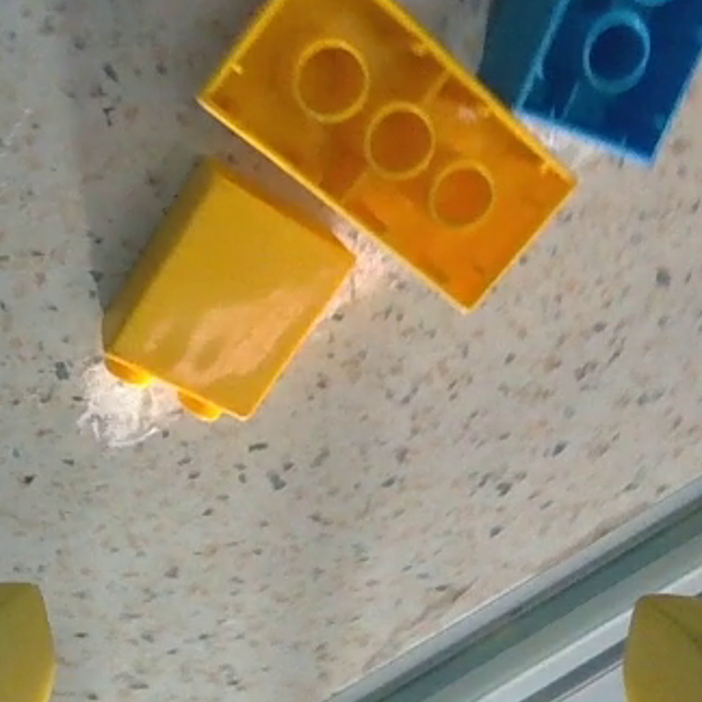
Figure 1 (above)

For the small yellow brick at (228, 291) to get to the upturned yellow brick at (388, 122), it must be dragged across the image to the right.
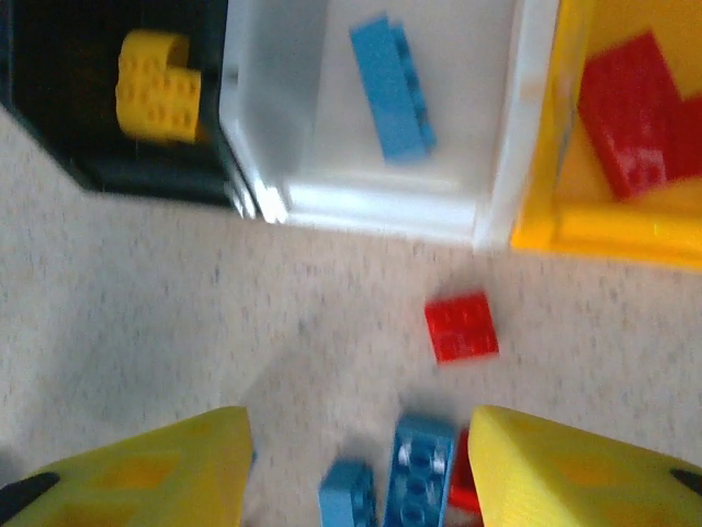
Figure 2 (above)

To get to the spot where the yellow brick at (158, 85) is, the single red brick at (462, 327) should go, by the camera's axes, 155 mm left, 124 mm up and 9 mm forward.
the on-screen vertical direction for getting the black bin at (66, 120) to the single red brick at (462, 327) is down
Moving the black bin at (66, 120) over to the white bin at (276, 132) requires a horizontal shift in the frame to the right.
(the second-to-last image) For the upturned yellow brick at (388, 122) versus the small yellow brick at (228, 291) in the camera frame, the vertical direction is up.
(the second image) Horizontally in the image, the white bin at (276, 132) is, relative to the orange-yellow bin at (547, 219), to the left.
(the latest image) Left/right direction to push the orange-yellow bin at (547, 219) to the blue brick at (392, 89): left.
